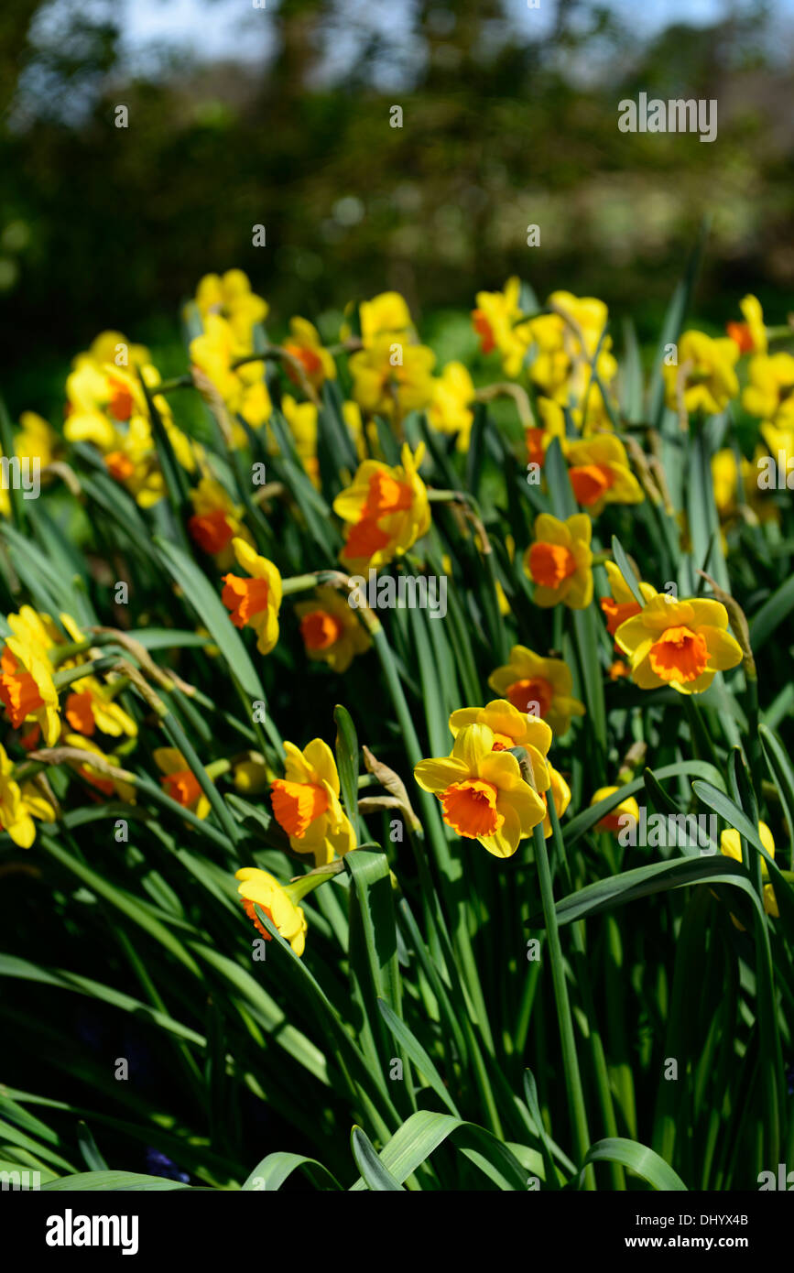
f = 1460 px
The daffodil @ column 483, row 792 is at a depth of 78.9 centimeters.
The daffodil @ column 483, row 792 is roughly 6.0 centimeters across.
